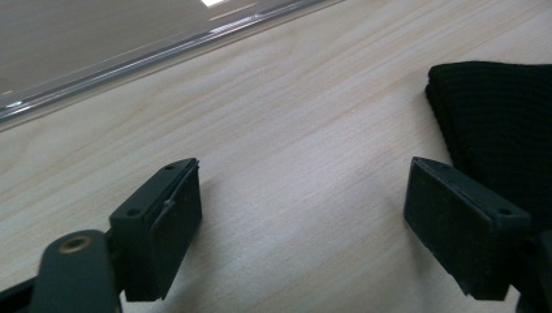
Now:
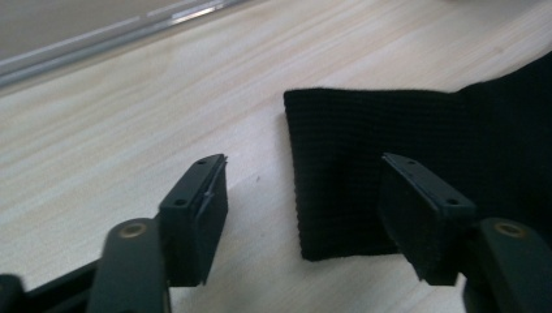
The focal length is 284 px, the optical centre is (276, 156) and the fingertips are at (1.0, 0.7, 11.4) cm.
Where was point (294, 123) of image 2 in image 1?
[444, 99]
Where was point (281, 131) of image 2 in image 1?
[421, 112]
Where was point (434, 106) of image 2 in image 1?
out of view
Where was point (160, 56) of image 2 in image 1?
[286, 39]
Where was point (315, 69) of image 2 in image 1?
[448, 49]
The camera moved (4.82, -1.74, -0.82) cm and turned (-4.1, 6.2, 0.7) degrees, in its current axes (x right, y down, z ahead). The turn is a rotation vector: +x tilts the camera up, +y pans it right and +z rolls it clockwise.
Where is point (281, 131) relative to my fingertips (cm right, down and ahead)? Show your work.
In image 1: (421, 112)
Lens distortion: small
Corrected for the turn = (421, 112) rotated by (4.1, -6.2, -0.7) degrees = (385, 92)
Parallax in x = 385 − 281 = 104 px
Pixels from centre = 385 − 276 = 109 px
Depth = (focal length × move right − pixels from centre × move ahead) ÷ parallax = (284 × 4.82 − 109 × (-0.82)) ÷ 104 = (1368.88 − (-89.38)) ÷ 104 = 1458.26 ÷ 104 = 14.0 cm
Right of the camera = (x − centre x) × depth ÷ focal length = (281 − 276) × 14.0 ÷ 284 = 0.2 cm
Down from the camera = (y − centre y) × depth ÷ focal length = (131 − 156) × 14.0 ÷ 284 = -1.2 cm
From the fingertips = (right, down, depth) − fingertips = (0.2, -1.2, 14.0) − (1.0, 0.7, 11.4) = (-0.8, -1.9, 2.6) cm
Is that point where the fingertips would close? no
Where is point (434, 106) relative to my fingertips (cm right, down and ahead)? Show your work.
In image 1: out of view, so can't triangulate
Depth by eye ≈ 14.8 cm
Right of the camera = (x − centre x) × depth ÷ focal length = (434 − 276) × 14.8 ÷ 284 = 8.2 cm
Down from the camera = (y − centre y) × depth ÷ focal length = (106 − 156) × 14.8 ÷ 284 = -2.6 cm
From the fingertips = (right, down, depth) − fingertips = (8.2, -2.6, 14.8) − (1.0, 0.7, 11.4) = (7.2, -3.3, 3.4) cm
Is that point where the fingertips would close? no
